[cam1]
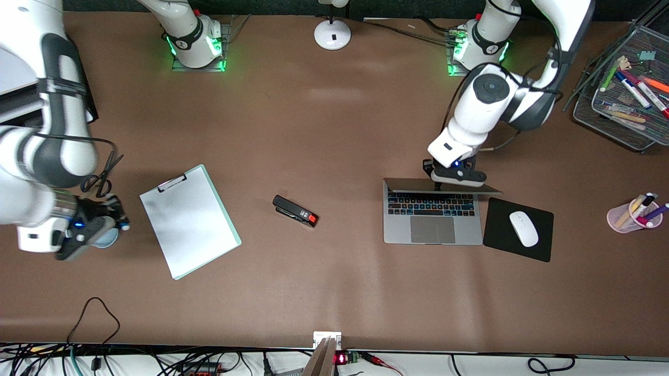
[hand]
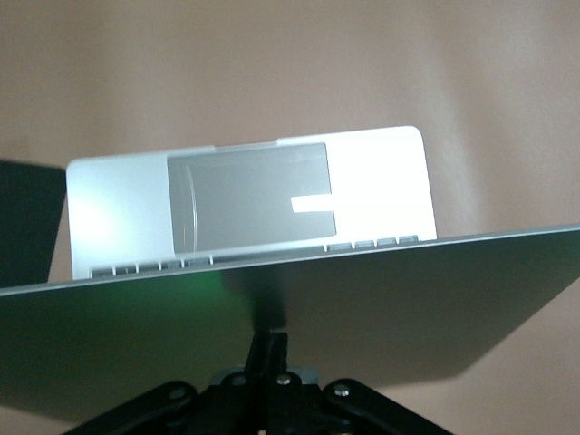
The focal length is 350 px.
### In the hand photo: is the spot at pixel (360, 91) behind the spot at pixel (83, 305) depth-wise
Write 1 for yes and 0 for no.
1

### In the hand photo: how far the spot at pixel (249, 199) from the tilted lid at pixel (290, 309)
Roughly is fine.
About 16 cm.

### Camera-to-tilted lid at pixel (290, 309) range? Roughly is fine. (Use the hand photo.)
About 14 cm.

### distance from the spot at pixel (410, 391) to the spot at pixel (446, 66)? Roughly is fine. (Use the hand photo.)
About 28 cm.

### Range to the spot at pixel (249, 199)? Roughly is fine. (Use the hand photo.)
About 29 cm.

